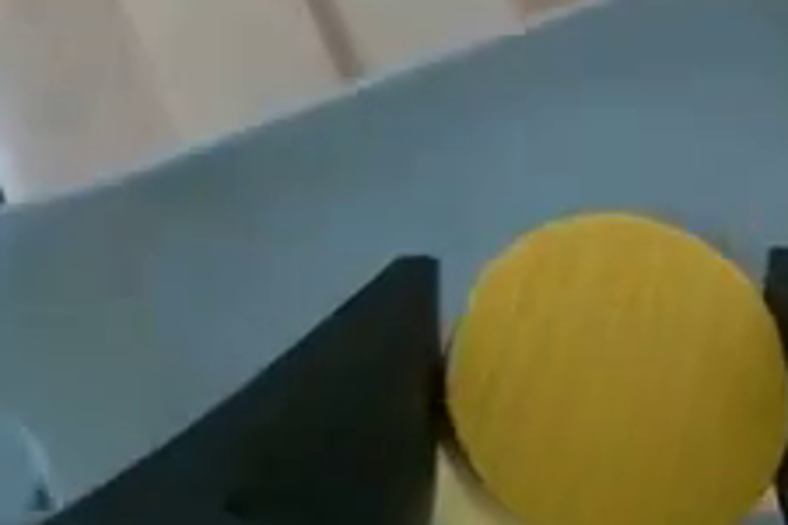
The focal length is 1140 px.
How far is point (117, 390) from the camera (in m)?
0.252
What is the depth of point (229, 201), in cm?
25.4
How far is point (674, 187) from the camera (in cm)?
23.4
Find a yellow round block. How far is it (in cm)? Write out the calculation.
Pixel: (618, 376)
Edge pixels: (446, 386), (786, 386)
Apparent size = 786 - 446 = 340 px
Real size: about 2.7 cm
Distance = focal length * real size / apparent size = 1140 * 2.7 / 340 = 9.1 cm
